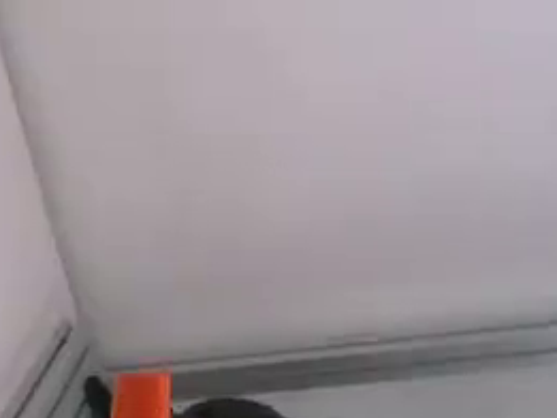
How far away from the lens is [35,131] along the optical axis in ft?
3.064

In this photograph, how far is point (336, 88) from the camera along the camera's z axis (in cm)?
90.0

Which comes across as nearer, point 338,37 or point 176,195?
point 338,37

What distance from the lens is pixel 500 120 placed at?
0.902 metres

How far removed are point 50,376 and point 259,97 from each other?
1.224 ft

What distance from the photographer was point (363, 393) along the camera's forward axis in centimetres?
98.9

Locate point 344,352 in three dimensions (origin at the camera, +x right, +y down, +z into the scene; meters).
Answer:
(0.073, 0.165, 0.977)

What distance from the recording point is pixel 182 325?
100.5cm

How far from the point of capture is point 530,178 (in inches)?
36.26

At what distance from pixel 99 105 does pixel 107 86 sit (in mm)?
25

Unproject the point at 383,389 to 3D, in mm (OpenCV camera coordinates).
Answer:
(117, 208, 986)

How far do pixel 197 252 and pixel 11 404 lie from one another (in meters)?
0.283

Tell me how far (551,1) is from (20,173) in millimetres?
578

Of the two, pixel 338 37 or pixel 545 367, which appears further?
pixel 545 367

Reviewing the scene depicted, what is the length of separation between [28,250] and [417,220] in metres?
0.429

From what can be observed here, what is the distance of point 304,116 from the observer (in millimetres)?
912

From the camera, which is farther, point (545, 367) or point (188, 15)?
point (545, 367)

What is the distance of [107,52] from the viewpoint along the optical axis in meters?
0.901

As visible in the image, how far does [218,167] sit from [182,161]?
0.042m

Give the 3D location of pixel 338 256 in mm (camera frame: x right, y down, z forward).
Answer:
(64, 54, 965)

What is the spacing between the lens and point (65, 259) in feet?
3.224
